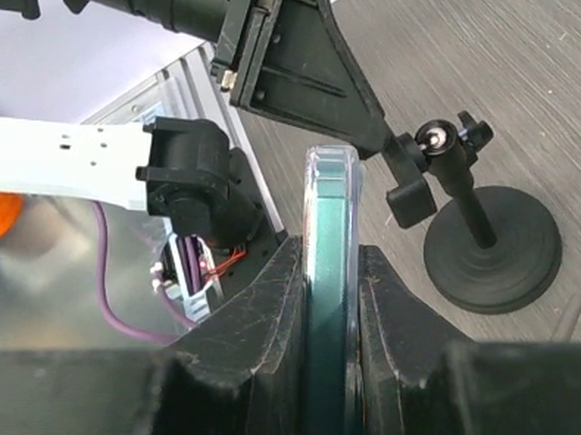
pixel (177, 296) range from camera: 61 cm
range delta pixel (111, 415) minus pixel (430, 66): -56 cm
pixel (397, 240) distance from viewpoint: 52 cm
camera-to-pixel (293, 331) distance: 9 cm
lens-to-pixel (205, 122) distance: 51 cm
